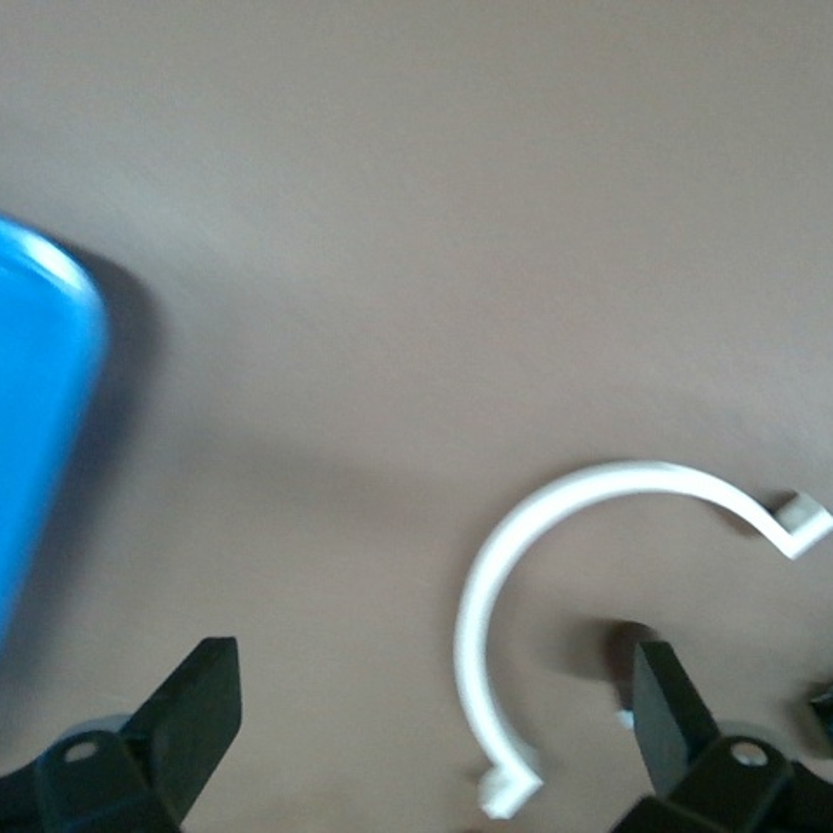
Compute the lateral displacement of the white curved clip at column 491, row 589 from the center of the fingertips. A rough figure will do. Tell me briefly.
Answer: 15 mm to the right.
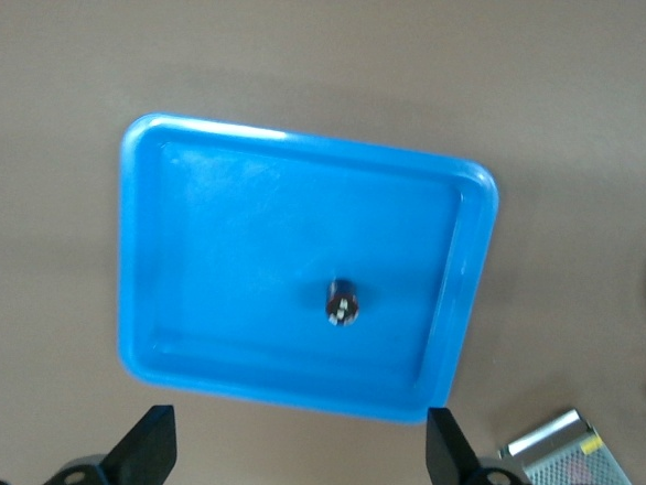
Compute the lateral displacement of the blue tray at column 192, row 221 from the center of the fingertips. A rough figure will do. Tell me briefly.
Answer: 120 mm to the left.
